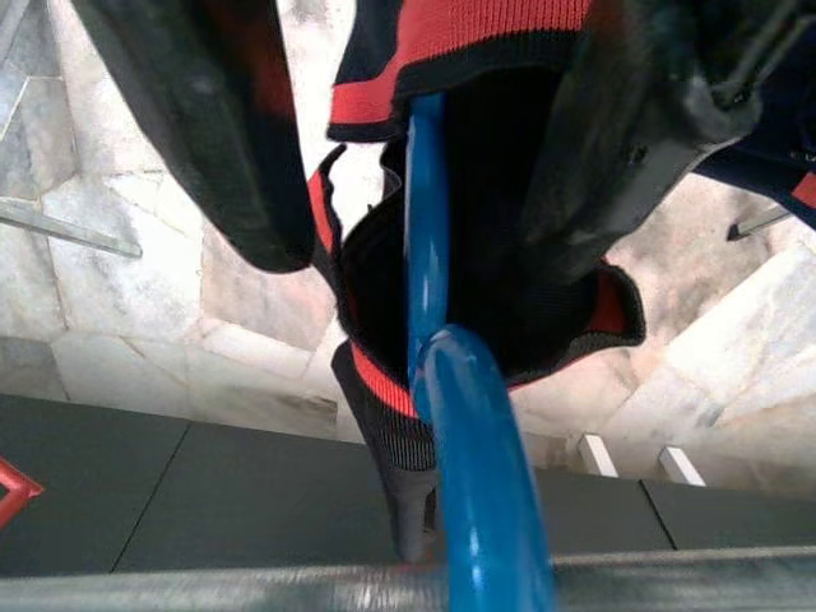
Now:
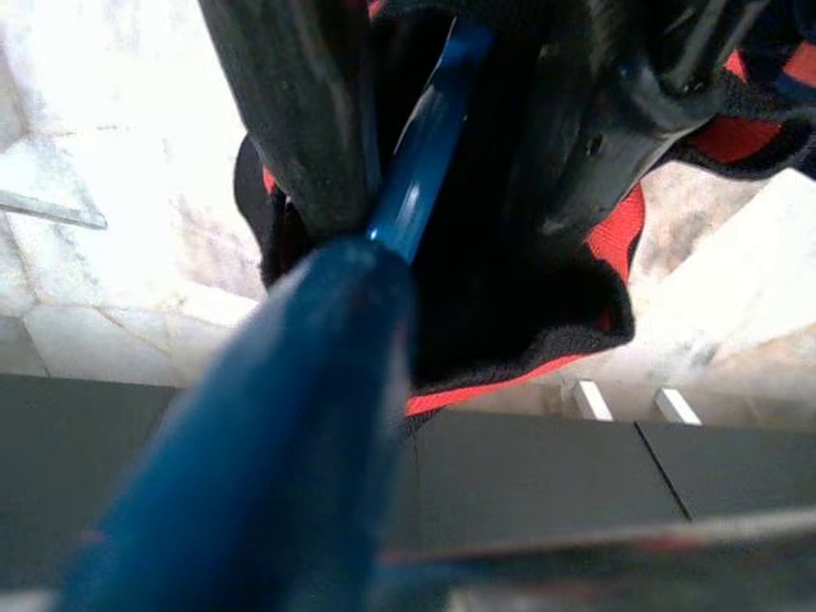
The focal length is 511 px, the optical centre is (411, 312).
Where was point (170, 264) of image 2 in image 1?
[197, 300]
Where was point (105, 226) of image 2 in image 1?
[140, 255]
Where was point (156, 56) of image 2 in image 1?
hidden
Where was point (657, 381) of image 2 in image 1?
[661, 440]
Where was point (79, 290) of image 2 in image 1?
[108, 319]
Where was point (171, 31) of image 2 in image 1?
hidden
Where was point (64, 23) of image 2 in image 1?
hidden
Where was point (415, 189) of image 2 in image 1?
moved
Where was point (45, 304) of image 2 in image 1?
[74, 331]
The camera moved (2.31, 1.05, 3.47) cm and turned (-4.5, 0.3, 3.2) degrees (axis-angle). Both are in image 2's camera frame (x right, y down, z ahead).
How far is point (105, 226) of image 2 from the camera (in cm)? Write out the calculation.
Match in image 1: (140, 255)
Lens distortion: small
Without the rotation = (140, 255) rotated by (4.5, -0.3, -3.2) degrees = (130, 229)
Disparity in x = 130 - 105 = 25 px
Pixels from centre = 130 - 411 = -281 px
Depth = (focal length * move right - pixels from centre * move ahead) / disparity = (511 * 2.31 - (-281) * 3.47) / 25 = (1180.41 - (-975.07)) / 25 = 2155.48 / 25 = 86.2 cm
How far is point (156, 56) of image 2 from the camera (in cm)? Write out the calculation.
Match in image 1: hidden, so can't triangulate
Depth by eye: about 73.3 cm
